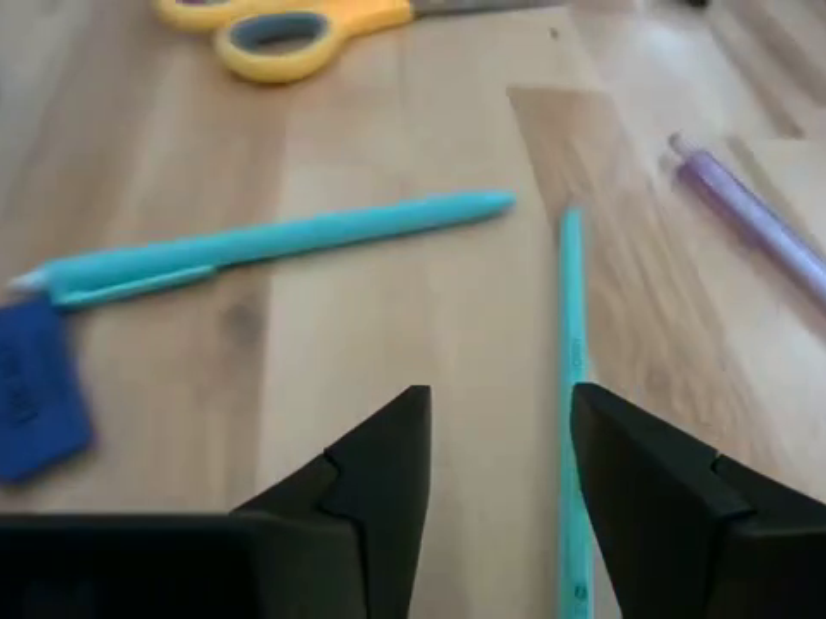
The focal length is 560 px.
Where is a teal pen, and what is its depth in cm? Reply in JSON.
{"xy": [85, 281], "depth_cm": 14.1}
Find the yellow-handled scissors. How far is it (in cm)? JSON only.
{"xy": [250, 24], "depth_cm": 21.8}
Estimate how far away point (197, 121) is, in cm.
19.3
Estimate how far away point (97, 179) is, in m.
0.170
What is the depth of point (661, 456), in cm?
7.4
